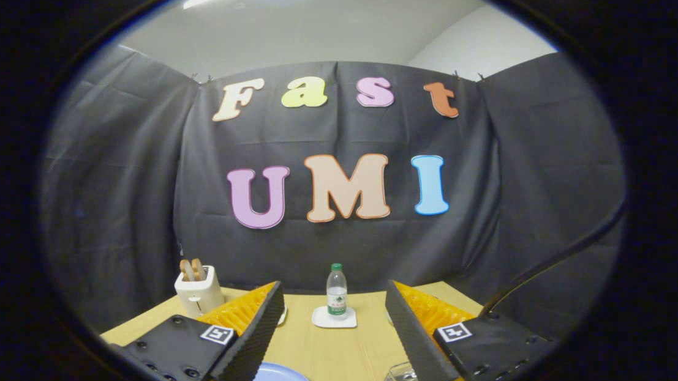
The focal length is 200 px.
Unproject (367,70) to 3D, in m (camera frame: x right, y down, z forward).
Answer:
(0.154, -0.772, 0.921)

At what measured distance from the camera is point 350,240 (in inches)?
31.74

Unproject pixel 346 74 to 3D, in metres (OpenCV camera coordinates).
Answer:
(0.043, -0.729, 0.917)

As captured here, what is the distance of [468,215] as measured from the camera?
2.523ft

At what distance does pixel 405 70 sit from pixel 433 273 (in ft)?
4.02

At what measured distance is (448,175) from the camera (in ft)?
2.70

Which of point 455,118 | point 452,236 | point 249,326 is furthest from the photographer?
point 455,118

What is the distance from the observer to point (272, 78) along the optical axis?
0.92 meters

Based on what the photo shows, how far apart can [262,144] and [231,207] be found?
0.36m

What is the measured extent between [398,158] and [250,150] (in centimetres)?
67.4

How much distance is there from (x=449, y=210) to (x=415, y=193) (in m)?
0.19

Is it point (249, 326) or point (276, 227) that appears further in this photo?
point (276, 227)

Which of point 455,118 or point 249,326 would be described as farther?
point 455,118

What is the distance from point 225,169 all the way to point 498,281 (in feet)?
4.92

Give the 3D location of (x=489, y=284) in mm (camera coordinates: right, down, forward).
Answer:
(794, 537, 716)

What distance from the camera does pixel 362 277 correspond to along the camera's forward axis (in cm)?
78.9

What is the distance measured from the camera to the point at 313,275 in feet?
2.59

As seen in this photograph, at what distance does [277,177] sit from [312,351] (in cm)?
75.6

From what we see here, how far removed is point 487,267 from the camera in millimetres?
742

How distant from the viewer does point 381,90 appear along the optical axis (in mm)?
901

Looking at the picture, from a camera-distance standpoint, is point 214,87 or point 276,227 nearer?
point 276,227

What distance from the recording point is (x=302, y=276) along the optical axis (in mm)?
789

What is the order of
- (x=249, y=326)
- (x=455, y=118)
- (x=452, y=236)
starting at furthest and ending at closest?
(x=455, y=118) > (x=452, y=236) > (x=249, y=326)
